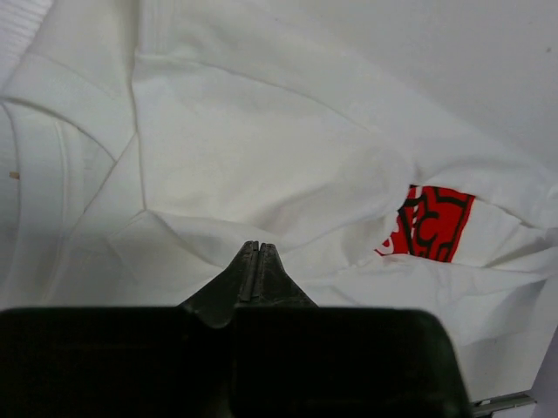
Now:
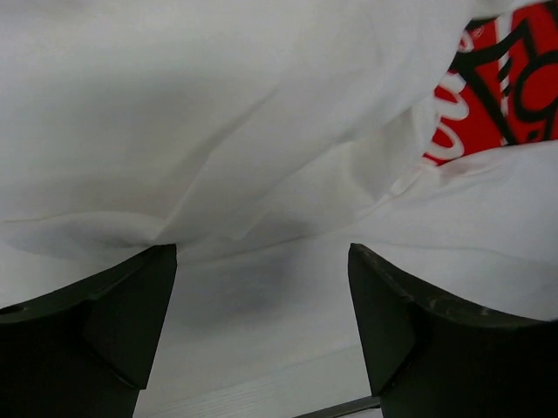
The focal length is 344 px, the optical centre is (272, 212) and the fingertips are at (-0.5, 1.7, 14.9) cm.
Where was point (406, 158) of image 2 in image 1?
[375, 244]
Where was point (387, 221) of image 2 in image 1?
[351, 280]
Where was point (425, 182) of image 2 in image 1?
[375, 262]
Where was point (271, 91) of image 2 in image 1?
[323, 186]
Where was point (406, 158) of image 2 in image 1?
[374, 244]
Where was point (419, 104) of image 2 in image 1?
[388, 216]
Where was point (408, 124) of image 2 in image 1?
[381, 224]
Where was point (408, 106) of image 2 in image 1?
[383, 215]
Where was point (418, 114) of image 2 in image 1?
[387, 221]
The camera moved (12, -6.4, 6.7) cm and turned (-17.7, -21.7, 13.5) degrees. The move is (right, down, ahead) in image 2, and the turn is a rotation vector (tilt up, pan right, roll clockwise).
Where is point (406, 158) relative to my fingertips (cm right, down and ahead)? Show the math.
Match in image 1: (375, 244)
Lens distortion: small
Without the rotation = (375, 244) rotated by (17.7, 21.7, -13.5) degrees = (543, 80)
Parallax in x = 543 − 406 = 137 px
Pixels from centre = 543 − 272 = 271 px
Depth = (focal length × move right − pixels from centre × move ahead) ÷ parallax = (344 × 12 − 271 × 6.7) ÷ 137 = (4128 − 1815.7) ÷ 137 = 2312.3 ÷ 137 = 16.9 cm
Right of the camera = (x − centre x) × depth ÷ focal length = (406 − 272) × 16.9 ÷ 344 = 6.6 cm
Down from the camera = (y − centre y) × depth ÷ focal length = (158 − 212) × 16.9 ÷ 344 = -2.7 cm
Offset = (right, down, depth) − fingertips = (6.6, -2.7, 16.9) − (-0.5, 1.7, 14.9) = (7.1, -4.4, 2.0) cm
Would the fingertips close on that exact spot? no
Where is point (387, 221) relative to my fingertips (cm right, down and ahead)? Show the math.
Match in image 1: (351, 280)
Lens distortion: small
Without the rotation = (351, 280) rotated by (17.7, 21.7, -13.5) degrees = (512, 133)
Parallax in x = 512 − 387 = 125 px
Pixels from centre = 512 − 272 = 240 px
Depth = (focal length × move right − pixels from centre × move ahead) ÷ parallax = (344 × 12 − 240 × 6.7) ÷ 125 = (4128 − 1608) ÷ 125 = 2520 ÷ 125 = 20.2 cm
Right of the camera = (x − centre x) × depth ÷ focal length = (387 − 272) × 20.2 ÷ 344 = 6.8 cm
Down from the camera = (y − centre y) × depth ÷ focal length = (221 − 212) × 20.2 ÷ 344 = 0.5 cm
Offset = (right, down, depth) − fingertips = (6.8, 0.5, 20.2) − (-0.5, 1.7, 14.9) = (7.3, -1.2, 5.3) cm
Would the fingertips close on that exact spot? no
